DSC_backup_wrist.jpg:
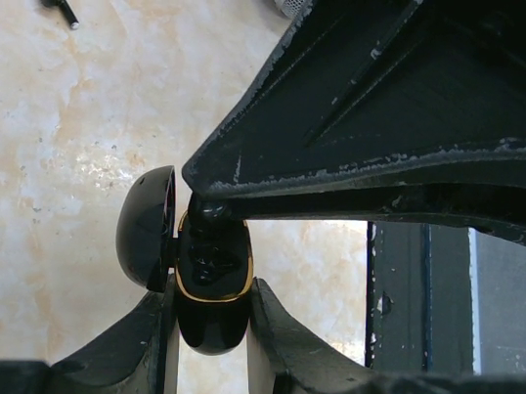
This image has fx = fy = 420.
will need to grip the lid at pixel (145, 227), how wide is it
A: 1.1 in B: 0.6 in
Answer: B
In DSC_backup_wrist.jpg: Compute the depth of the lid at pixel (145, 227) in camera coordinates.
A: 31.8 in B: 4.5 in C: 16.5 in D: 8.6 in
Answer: B
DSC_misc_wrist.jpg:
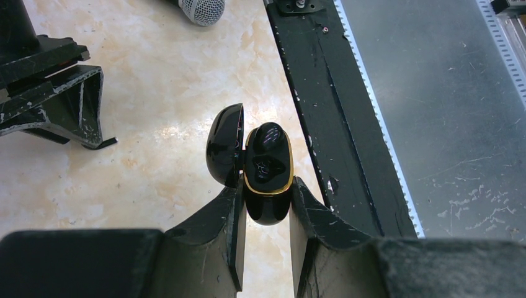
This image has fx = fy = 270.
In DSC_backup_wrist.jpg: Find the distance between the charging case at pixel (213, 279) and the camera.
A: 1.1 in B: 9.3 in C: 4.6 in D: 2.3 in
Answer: C
